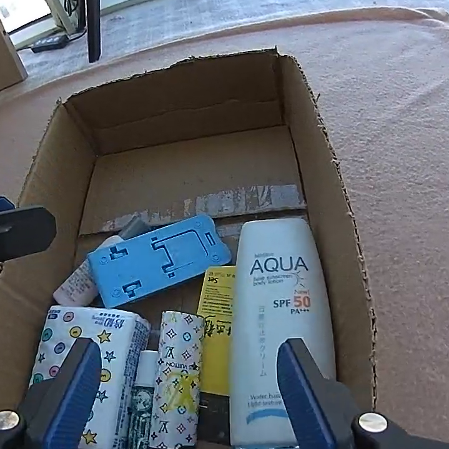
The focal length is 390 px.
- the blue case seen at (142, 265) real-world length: 7.4 centimeters
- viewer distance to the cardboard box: 27.2 centimeters
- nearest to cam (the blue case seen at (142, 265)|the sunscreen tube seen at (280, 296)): the sunscreen tube
